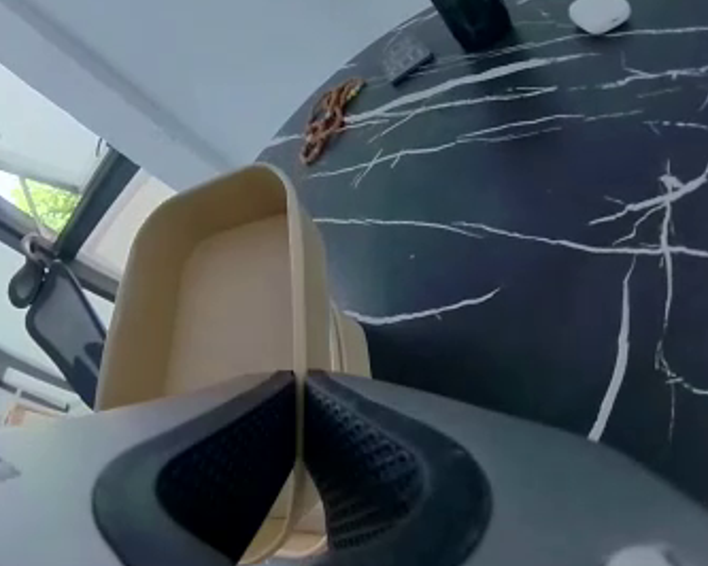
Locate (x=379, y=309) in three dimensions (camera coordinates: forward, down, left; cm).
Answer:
(25.7, 2.1, -2.0)

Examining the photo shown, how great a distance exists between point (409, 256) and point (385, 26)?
475mm

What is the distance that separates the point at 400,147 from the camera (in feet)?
1.051

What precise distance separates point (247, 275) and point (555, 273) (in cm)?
18.1

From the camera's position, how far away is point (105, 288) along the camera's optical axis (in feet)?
3.966

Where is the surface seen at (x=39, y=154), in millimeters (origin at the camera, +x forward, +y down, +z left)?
(907, -501, 1354)

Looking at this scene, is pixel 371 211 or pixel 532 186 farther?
pixel 371 211

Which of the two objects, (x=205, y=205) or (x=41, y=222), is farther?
(x=41, y=222)

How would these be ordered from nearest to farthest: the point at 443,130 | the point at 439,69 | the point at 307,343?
the point at 307,343
the point at 443,130
the point at 439,69

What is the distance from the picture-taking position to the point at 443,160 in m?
0.278

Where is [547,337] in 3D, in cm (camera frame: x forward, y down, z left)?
(17.8, 3.4, -11.1)

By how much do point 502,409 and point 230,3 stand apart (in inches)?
24.79

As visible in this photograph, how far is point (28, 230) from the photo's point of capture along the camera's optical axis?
0.928m

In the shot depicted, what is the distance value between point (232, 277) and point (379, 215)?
174 mm

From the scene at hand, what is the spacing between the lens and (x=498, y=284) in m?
0.208

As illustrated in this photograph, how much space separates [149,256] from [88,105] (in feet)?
1.774

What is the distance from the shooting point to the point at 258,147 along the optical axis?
61.3 cm

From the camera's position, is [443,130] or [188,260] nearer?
[188,260]

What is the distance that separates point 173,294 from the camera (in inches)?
6.58

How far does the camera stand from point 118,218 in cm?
99.8

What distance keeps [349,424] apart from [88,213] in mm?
1303

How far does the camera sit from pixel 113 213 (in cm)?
97.8

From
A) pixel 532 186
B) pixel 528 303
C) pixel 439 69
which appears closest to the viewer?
pixel 528 303
